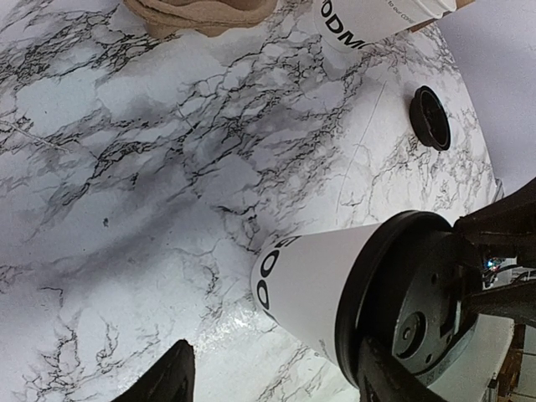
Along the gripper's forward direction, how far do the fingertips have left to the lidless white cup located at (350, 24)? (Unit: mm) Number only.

210

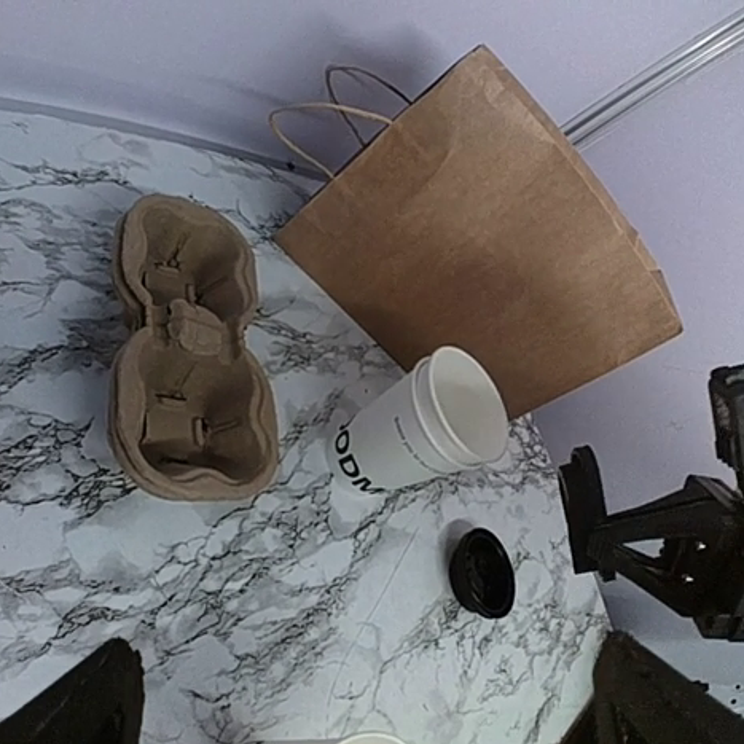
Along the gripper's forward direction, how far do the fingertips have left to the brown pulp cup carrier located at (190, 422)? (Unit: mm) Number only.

240

